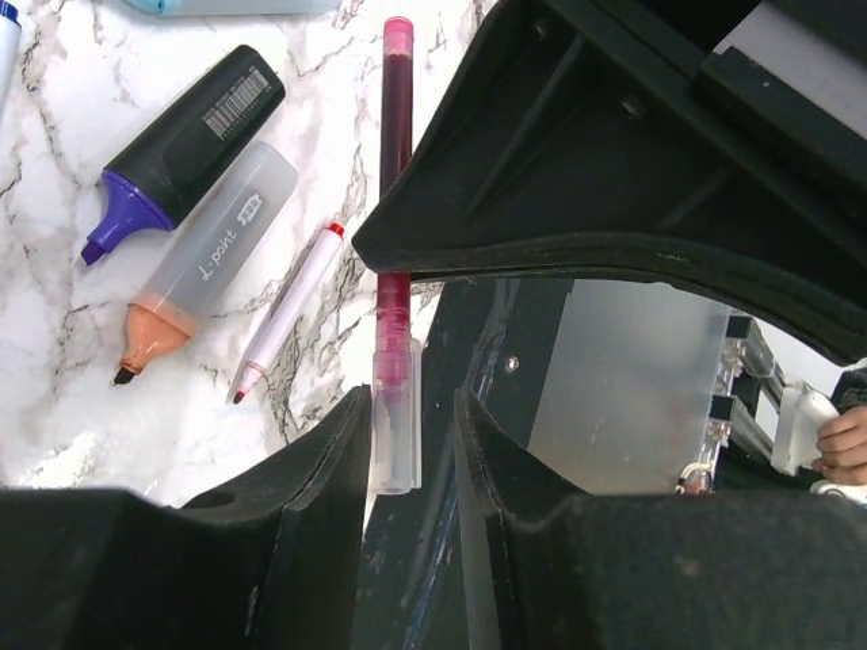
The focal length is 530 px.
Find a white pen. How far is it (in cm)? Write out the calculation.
Location: (278, 328)
Edges: (233, 402), (338, 225)
Apparent span = √((338 − 233)² + (402 − 225)²) = 206 px
True span ≈ 8.8 cm
Depth = focal length × true span ÷ apparent span = 530 × 8.8 ÷ 206 = 22.6 cm
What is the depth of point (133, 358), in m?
0.177
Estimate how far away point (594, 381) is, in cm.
43.4
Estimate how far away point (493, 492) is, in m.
0.076
